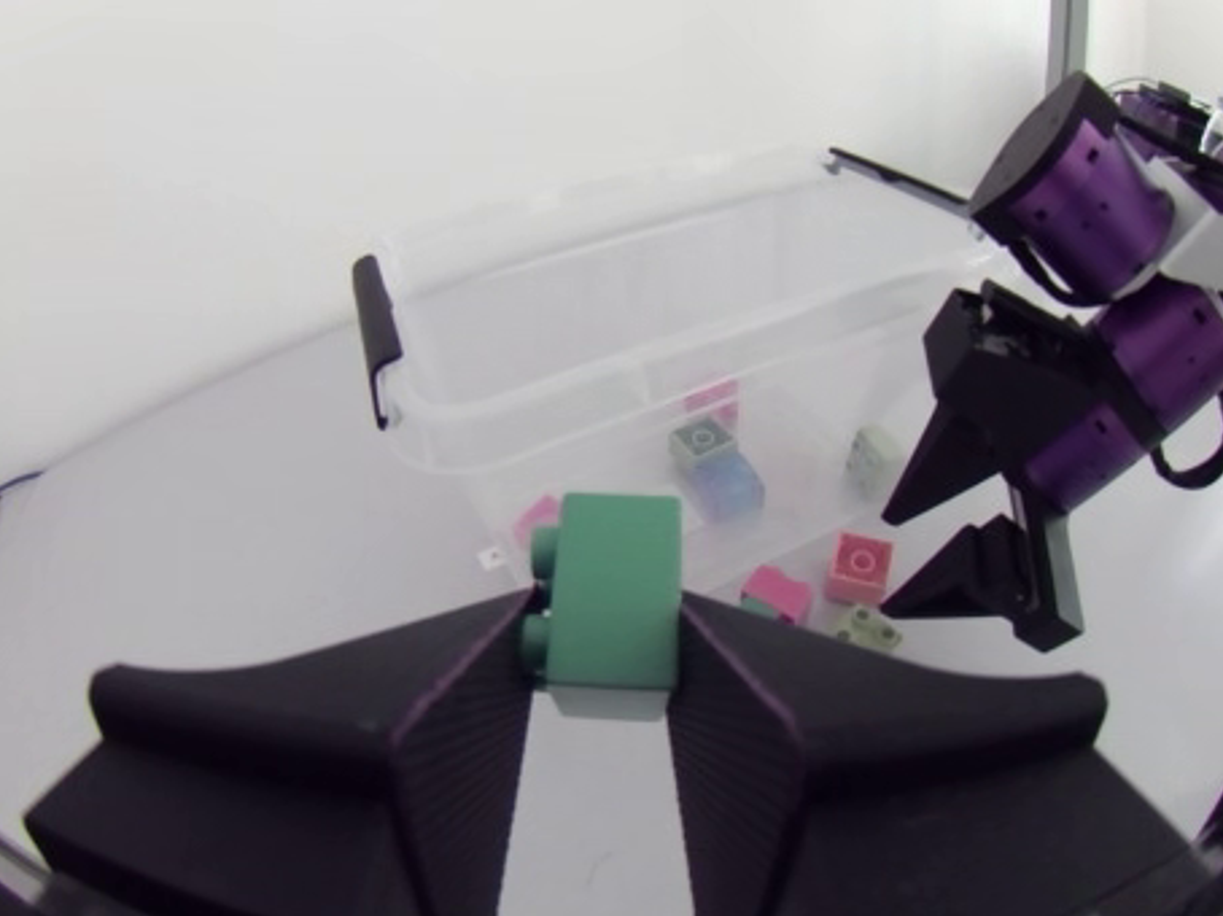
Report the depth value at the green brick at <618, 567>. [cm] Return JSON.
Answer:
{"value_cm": 9.3}
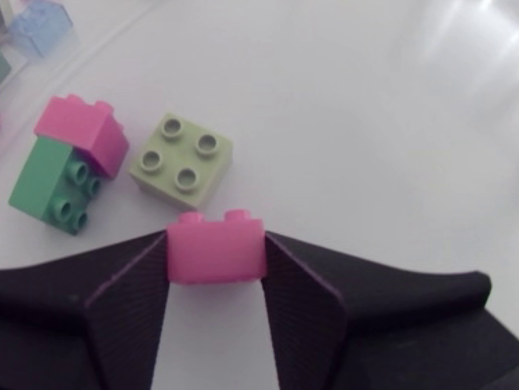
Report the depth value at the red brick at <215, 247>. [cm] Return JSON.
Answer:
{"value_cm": 9.5}
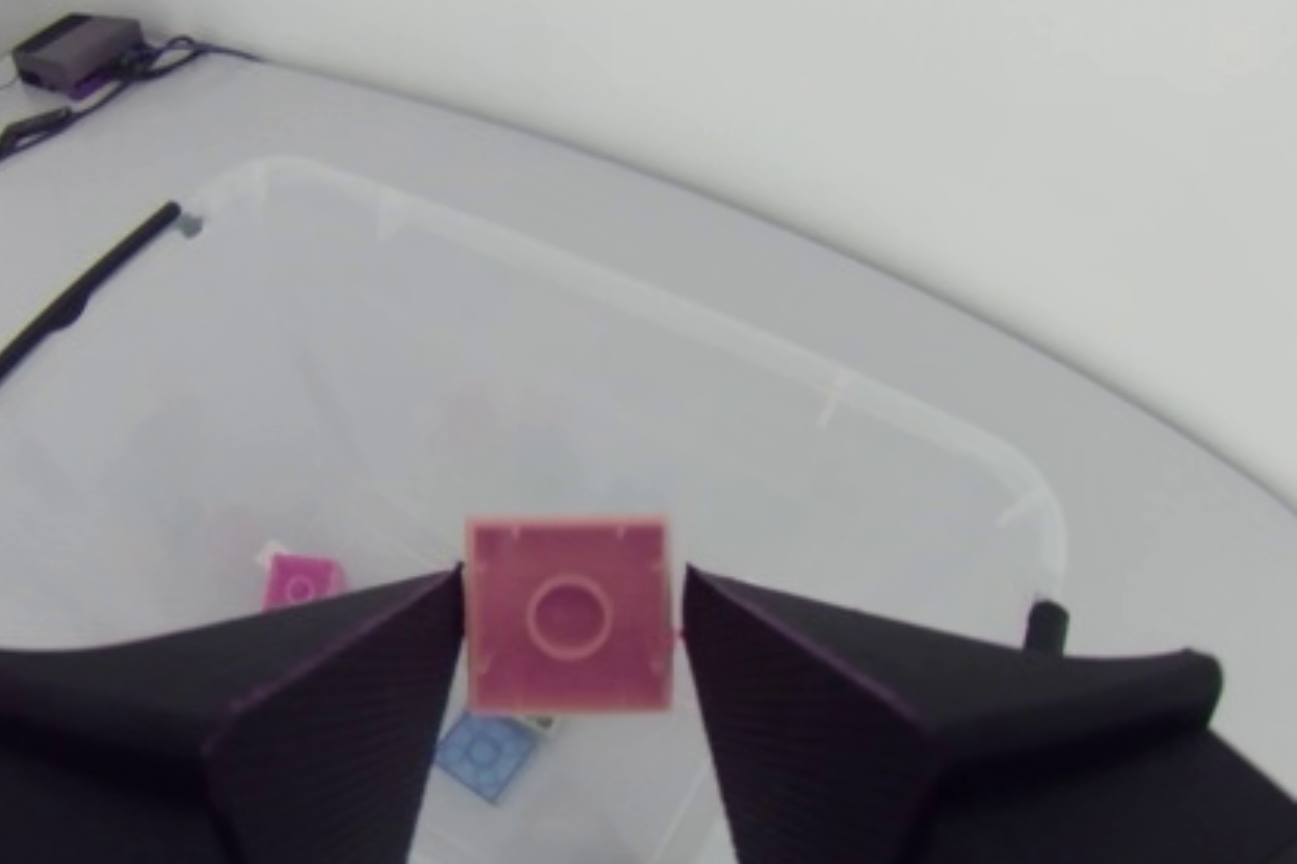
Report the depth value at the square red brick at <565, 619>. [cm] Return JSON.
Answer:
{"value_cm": 12.2}
